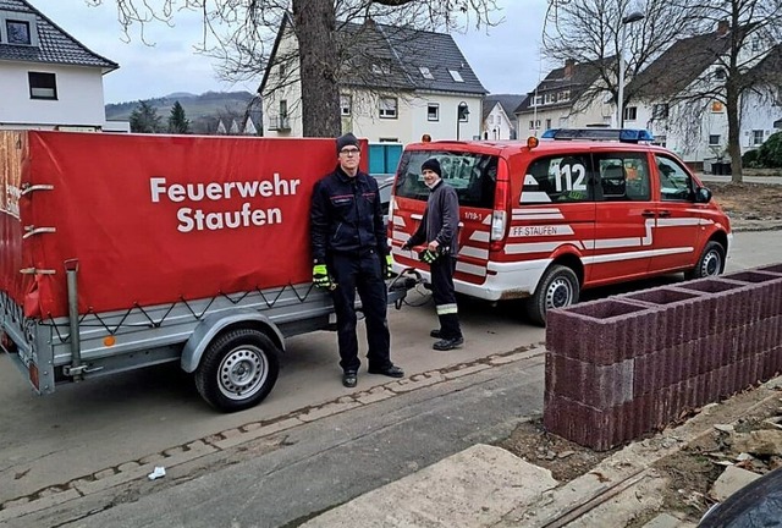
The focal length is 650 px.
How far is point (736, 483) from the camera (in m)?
3.60
